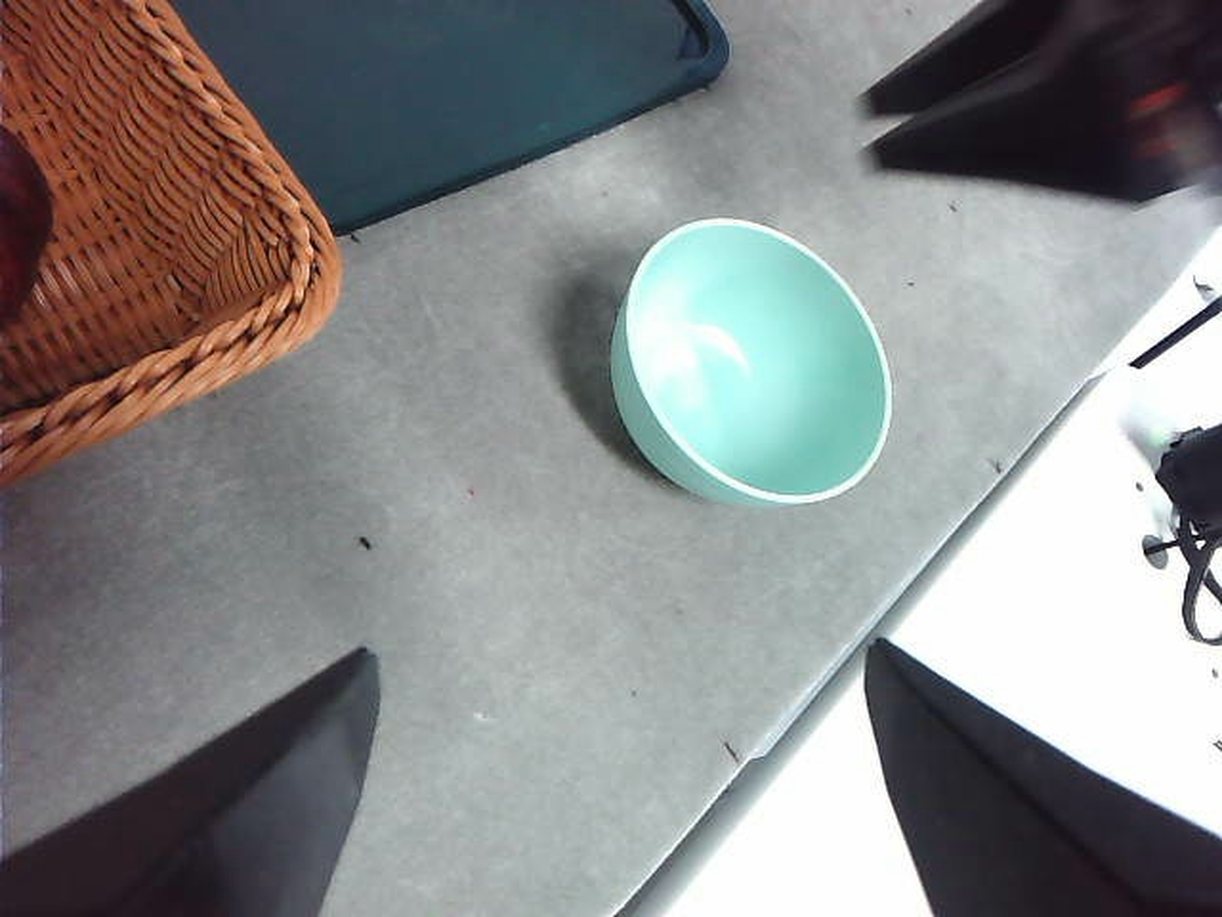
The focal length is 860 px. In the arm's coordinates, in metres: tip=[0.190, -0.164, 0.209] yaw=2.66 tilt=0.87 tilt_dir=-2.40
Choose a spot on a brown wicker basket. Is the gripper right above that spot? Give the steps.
Brown wicker basket: pixel (188, 268)
Going straight down, the gripper lands at: (414, 788)
Error right in the image ≈ -0.095 m
Error up in the image ≈ 0.159 m
Image right, in the arm's axes = (cos(yaw), sin(yaw)) = (cos(2.66), sin(2.66)) = (-0.886, 0.463)
Image up, in the arm's axes = (-sin(yaw), cos(yaw)) = (-0.463, -0.886)
Move = error right × image right + error up × image up = -0.095 × (-0.886, 0.463) + 0.159 × (-0.463, -0.886) = (0.011, -0.185) m
Target = tip + move = (0.190, -0.164) + (0.011, -0.185) = (0.201, -0.349) m
Distance to move = √(0.011² + (-0.185)²) = 0.185 m
Lined up (within 0.02 m)? 0.185 ≥ 0.02, so no
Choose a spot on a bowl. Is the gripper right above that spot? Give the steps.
Bowl: pixel (749, 362)
Going straight down, the gripper lands at: (414, 788)
Error right in the image ≈ 0.133 m
Error up in the image ≈ 0.187 m
Image right, in the arm's axes = (cos(yaw), sin(yaw)) = (cos(2.66), sin(2.66)) = (-0.886, 0.463)
Image up, in the arm's axes = (-sin(yaw), cos(yaw)) = (-0.463, -0.886)
Move = error right × image right + error up × image up = 0.133 × (-0.886, 0.463) + 0.187 × (-0.463, -0.886) = (-0.204, -0.104) m
Target = tip + move = (0.190, -0.164) + (-0.204, -0.104) = (-0.014, -0.268) m
Distance to move = √((-0.204)² + (-0.104)²) = 0.229 m
Lined up (within 0.02 m)? 0.229 ≥ 0.02, so no
